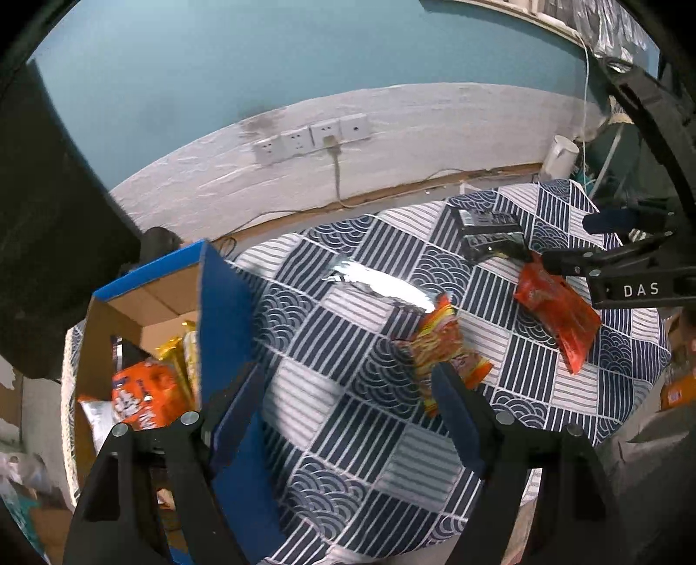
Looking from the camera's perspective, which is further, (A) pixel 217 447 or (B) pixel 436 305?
(B) pixel 436 305

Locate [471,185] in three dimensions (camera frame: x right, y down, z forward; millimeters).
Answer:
(486, -417, 899)

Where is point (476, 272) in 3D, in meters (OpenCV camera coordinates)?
(0.170, -0.026, 0.320)

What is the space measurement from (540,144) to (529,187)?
0.82 meters

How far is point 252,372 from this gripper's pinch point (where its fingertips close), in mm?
49

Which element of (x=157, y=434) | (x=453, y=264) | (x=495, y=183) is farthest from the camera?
(x=495, y=183)

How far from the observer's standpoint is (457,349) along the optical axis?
22.8cm

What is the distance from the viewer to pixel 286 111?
581 millimetres

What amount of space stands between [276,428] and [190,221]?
2.651ft

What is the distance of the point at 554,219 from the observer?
338 mm

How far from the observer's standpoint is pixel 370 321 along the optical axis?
0.971 ft

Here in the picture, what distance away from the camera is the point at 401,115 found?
0.66m

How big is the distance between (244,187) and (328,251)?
0.58 m

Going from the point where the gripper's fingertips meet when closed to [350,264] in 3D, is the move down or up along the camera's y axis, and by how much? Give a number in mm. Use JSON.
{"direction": "up", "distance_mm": 67}

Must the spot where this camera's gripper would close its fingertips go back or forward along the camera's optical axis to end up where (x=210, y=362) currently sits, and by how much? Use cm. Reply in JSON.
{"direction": "forward", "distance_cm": 5.5}

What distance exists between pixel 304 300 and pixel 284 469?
18.6 cm

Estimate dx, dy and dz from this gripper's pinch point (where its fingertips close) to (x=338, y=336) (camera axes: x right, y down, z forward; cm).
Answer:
(-0.9, 1.2, 15.4)

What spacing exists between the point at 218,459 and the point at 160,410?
0.19m

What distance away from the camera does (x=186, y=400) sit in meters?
0.22

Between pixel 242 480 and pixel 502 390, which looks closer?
pixel 242 480

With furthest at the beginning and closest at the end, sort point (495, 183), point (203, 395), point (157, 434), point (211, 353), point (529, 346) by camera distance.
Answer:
point (495, 183), point (529, 346), point (211, 353), point (203, 395), point (157, 434)

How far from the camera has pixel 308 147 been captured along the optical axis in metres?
0.70

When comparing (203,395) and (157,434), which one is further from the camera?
(203,395)

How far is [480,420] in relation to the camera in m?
0.07

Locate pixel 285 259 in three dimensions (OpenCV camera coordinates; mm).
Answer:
(-78, -42, 333)

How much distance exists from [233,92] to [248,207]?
400mm

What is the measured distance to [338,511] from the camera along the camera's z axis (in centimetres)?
18.2
